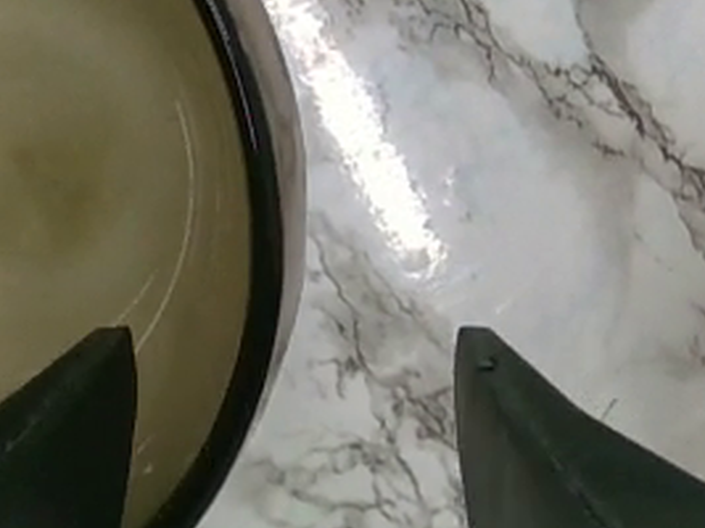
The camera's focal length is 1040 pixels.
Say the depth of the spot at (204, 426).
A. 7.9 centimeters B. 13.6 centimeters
B.

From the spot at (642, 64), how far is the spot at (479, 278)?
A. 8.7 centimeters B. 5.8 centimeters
A.

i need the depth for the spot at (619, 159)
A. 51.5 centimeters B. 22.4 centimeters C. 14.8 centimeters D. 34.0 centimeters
D.

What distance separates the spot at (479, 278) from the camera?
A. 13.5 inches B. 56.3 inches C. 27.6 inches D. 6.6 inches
A.

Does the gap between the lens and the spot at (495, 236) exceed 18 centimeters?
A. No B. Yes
B.

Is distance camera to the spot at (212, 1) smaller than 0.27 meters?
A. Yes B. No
A.

